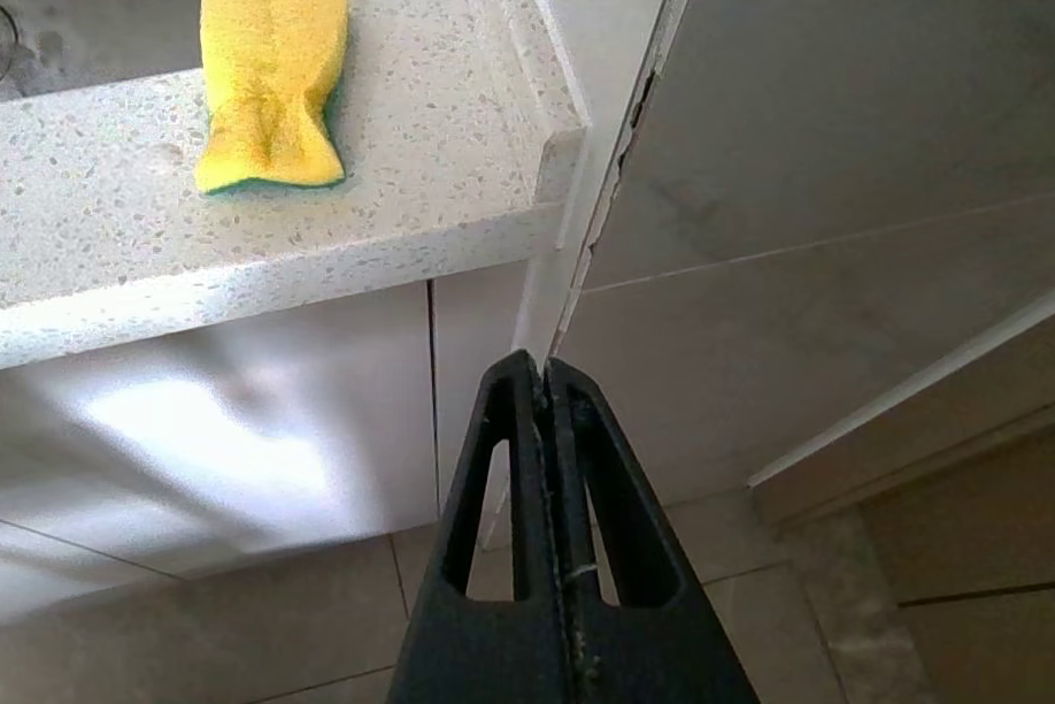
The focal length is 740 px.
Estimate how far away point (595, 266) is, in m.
0.34
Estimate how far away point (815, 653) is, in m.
1.17
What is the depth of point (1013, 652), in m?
0.93
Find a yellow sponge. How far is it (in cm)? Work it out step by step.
Location: (274, 36)
Opposite edges: (207, 92), (327, 95)
Size in the image = √((327 - 207)² + (95 - 92)²) = 120 px
Real size ≈ 5.0 cm
Depth = focal length × real size / size in the image = 740 × 5.0 / 120 = 30.8 cm
